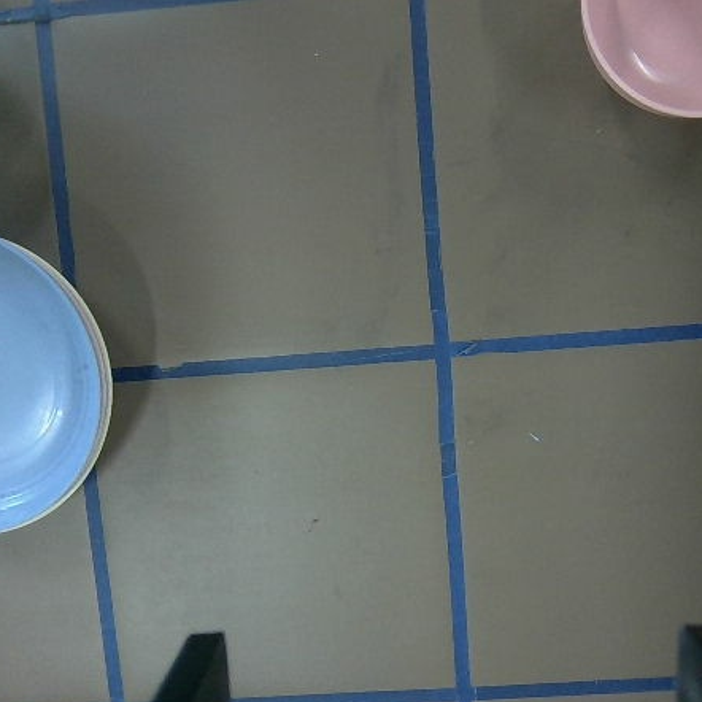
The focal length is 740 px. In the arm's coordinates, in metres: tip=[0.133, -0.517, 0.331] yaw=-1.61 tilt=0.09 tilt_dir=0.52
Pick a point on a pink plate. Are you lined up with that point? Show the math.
Pink plate: at (688, 57)
Spot straight below the gripper: (436, 446)
Error right in the picture ≈ 0.161 m
Error up in the picture ≈ 0.242 m
Picture right, in the arm's axes = (cos(yaw), sin(yaw)) = (cos(-1.61), sin(-1.61)) = (-0.039, -0.999)
Picture up, in the arm's axes = (-sin(yaw), cos(yaw)) = (0.999, -0.039)
Move = error right * picture right + error up * picture up = 0.161 * (-0.039, -0.999) + 0.242 * (0.999, -0.039) = (0.235, -0.170) m
Goal = tip + move = (0.133, -0.517) + (0.235, -0.170) = (0.368, -0.687) m
Distance to move = sqrt(0.235^2 + (-0.170)^2) = 0.290 m
Lined up (within 0.02 m)? 0.290 >= 0.02, so no
